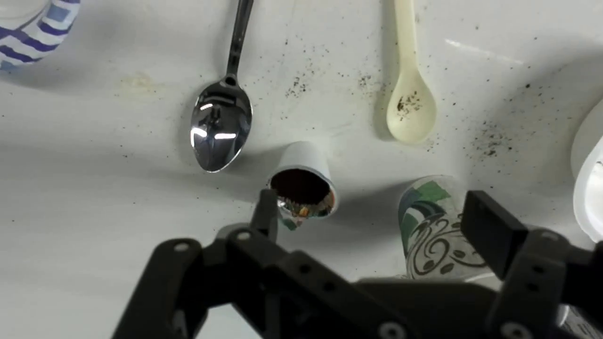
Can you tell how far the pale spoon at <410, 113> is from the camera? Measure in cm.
25.3
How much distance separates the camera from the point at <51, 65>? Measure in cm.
23.8
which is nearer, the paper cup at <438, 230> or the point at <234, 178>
paper cup at <438, 230>
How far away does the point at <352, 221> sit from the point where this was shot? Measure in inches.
12.3
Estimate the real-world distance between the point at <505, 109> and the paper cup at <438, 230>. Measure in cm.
10.6
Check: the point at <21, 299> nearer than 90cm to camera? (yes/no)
Yes.
